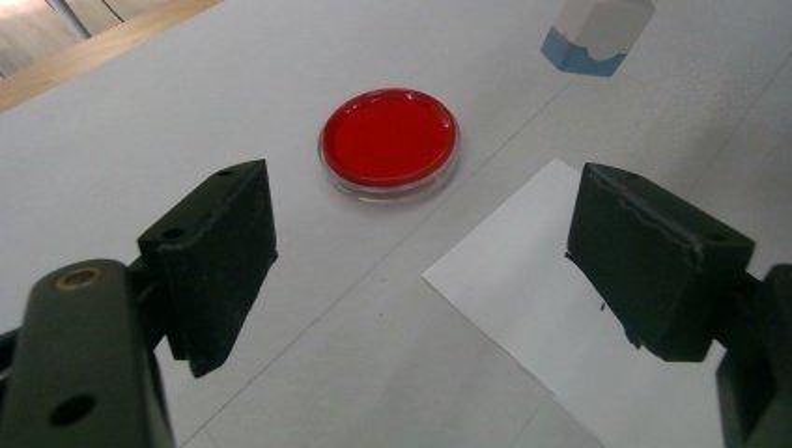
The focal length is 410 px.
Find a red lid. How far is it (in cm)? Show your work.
Location: (389, 135)
Endpoints: (322, 139), (454, 139)
Apparent span = 454 - 322 = 132 px
True span ≈ 7.4 cm
Distance = focal length · true span / apparent span = 410 · 7.4 / 132 = 23.0 cm
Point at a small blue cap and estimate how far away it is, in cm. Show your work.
Location: (570, 58)
Endpoints: (544, 44), (615, 70)
Apparent span = √((615 - 544)² + (70 - 44)²) = 76 px
True span ≈ 2.5 cm
Distance = focal length · true span / apparent span = 410 · 2.5 / 76 = 13.5 cm
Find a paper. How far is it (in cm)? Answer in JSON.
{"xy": [641, 398], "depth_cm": 15.4}
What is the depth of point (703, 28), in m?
0.284
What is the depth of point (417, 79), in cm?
27.7
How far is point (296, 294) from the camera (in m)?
0.192
